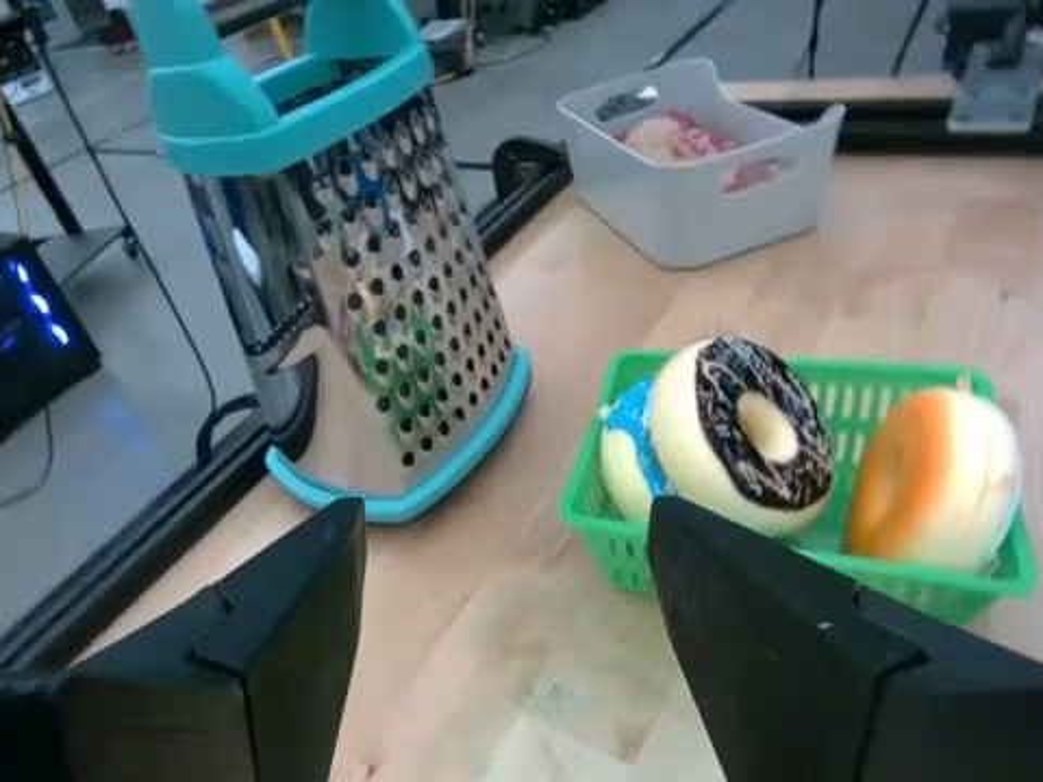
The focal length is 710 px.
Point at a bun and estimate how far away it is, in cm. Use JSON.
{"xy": [935, 472], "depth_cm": 23.2}
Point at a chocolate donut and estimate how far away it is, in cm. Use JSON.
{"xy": [744, 431], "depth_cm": 26.4}
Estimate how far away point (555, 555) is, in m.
0.331
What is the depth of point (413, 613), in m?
0.323
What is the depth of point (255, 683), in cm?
6.1
